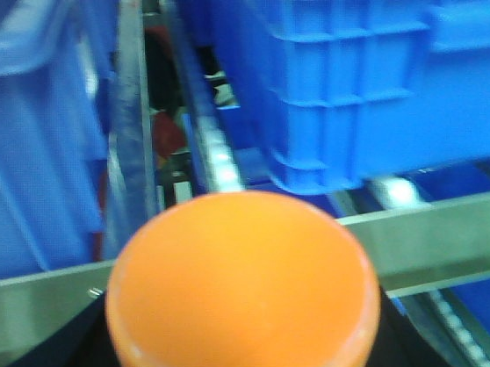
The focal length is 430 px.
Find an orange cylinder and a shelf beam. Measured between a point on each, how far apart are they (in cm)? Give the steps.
Orange cylinder: pixel (243, 291), depth ~ 7.6 cm
Shelf beam: pixel (441, 228), depth ~ 33.6 cm
Offset in the image plane ~ 15.7 cm
Depth offset = 33.6 - 7.6 = 26.0 cm
Straight-line distance = sqrt(offset in the image plane**2 + depth offset**2) = sqrt(15.7**2 + 26.0**2) = 30.4 cm
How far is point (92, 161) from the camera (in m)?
0.313
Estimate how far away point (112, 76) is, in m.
0.504
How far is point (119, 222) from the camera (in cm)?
32.3
